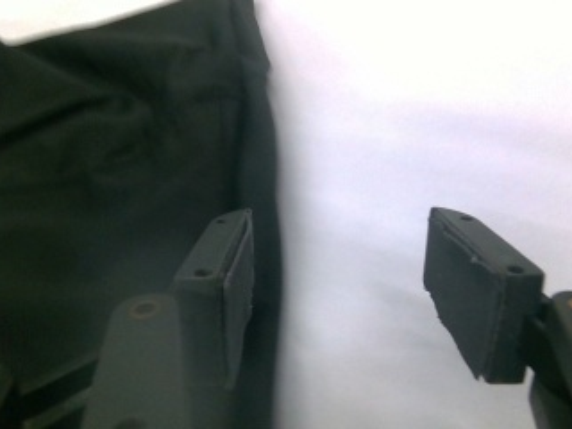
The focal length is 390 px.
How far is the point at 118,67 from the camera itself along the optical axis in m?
0.22

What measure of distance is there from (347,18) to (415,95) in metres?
0.07

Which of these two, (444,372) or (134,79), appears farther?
(134,79)

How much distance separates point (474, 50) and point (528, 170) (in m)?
0.07

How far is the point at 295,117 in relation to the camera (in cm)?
19.4

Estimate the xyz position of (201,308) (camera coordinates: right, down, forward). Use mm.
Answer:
(-15, 17, 70)

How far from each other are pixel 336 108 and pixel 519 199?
92 millimetres

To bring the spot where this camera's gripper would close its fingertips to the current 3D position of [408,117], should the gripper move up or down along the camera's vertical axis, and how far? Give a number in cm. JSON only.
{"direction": "up", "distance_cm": 5.2}

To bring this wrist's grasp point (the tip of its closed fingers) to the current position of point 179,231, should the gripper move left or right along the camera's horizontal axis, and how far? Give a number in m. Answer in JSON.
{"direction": "left", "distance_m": 0.062}

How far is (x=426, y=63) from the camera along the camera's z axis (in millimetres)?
188

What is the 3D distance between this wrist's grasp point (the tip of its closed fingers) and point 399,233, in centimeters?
5.3

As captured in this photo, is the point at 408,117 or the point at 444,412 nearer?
the point at 444,412

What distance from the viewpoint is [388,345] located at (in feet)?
0.46

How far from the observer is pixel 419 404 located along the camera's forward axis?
0.13 metres

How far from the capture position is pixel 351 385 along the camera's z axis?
13.9cm

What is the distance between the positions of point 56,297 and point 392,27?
0.21 meters

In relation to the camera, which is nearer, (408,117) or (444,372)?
(444,372)

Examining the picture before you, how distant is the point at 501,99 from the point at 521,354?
0.13 metres

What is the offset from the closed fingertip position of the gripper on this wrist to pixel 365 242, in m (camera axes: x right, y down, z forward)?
(0.018, 0.005, 0.045)

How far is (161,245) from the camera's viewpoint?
0.17 metres

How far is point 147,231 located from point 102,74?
10.4 centimetres

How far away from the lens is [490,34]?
18.5cm

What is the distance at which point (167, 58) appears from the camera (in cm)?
20.8

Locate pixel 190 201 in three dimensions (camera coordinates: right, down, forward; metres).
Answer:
(-0.043, -0.006, 0.180)

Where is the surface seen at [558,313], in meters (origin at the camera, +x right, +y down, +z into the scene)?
(0.046, 0.017, 0.063)
